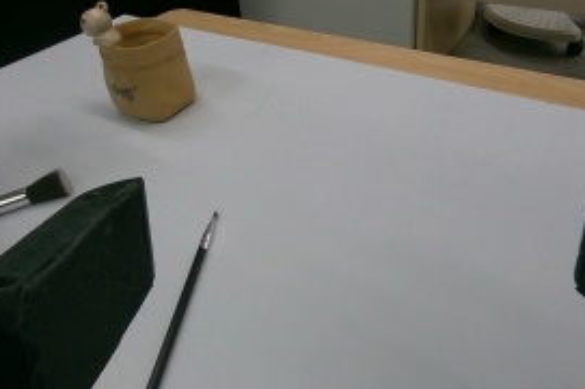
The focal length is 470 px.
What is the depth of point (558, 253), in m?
0.284
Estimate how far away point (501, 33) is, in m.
1.999
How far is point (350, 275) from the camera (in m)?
0.284
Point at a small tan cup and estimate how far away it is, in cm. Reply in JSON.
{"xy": [145, 63], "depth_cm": 41.2}
